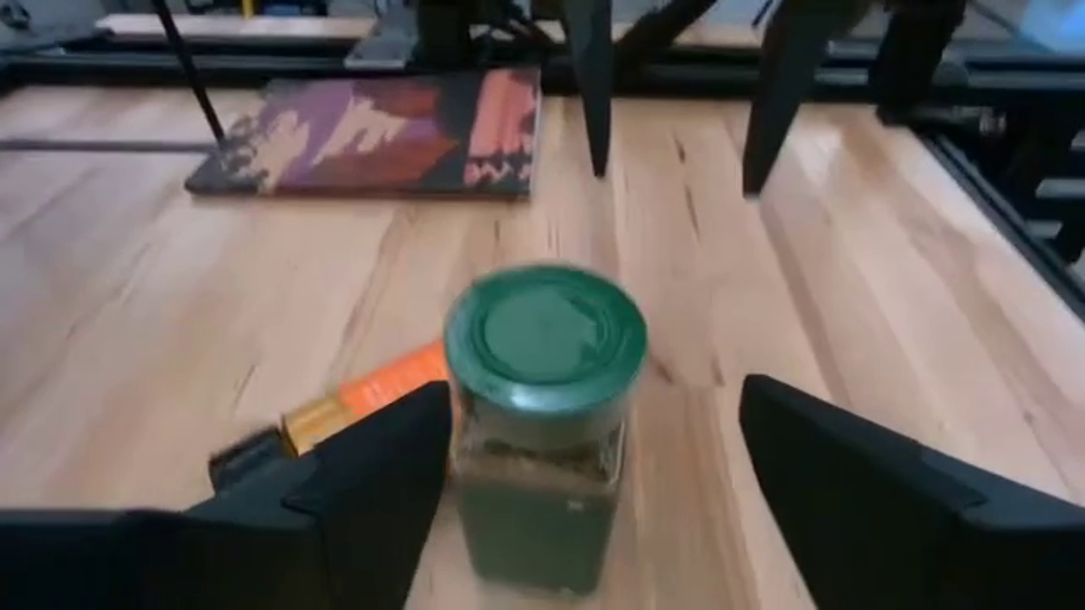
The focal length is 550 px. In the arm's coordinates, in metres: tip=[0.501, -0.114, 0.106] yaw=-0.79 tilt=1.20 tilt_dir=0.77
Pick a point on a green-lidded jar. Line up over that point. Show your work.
Green-lidded jar: pixel (545, 331)
Spot straight below the gripper: (596, 416)
Error right in the picture ≈ -0.011 m
Error up in the picture ≈ 0.017 m
Picture right, in the arm's axes = (cos(yaw), sin(yaw)) = (cos(-0.79), sin(-0.79)) = (0.704, -0.710)
Picture up, in the arm's axes = (-sin(yaw), cos(yaw)) = (0.710, 0.704)
Move = error right × picture right + error up × picture up = -0.011 × (0.704, -0.710) + 0.017 × (0.710, 0.704) = (0.004, 0.020) m
Goal = tip + move = (0.501, -0.114) + (0.004, 0.020) = (0.505, -0.094) m
Distance to move = √(0.004² + 0.020²) = 0.02040 m
Lined up already (within 0.02 m)? 0.02040 ≥ 0.02, so no
